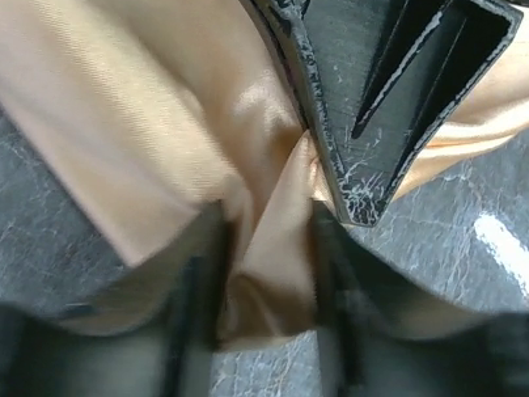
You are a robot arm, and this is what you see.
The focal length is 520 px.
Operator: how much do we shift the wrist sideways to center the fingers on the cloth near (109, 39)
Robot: 4.4 cm to the left.
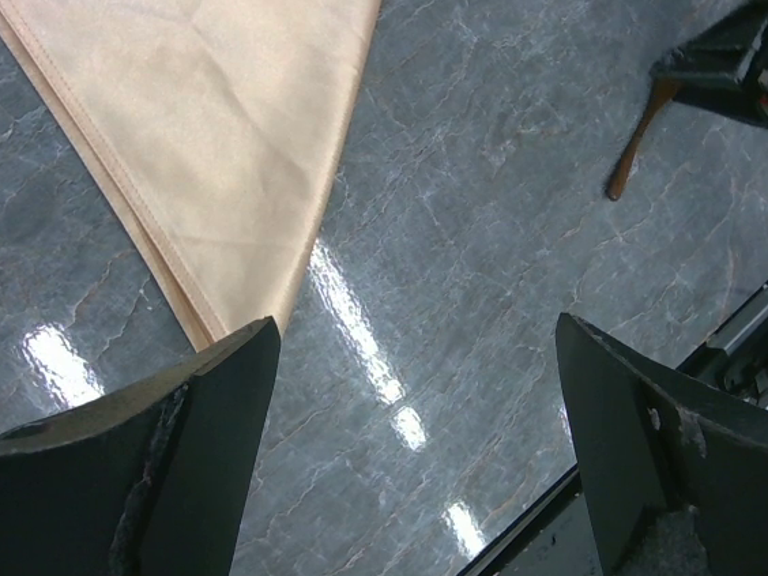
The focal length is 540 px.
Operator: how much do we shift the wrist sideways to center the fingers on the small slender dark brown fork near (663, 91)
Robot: 21.3 cm to the right.
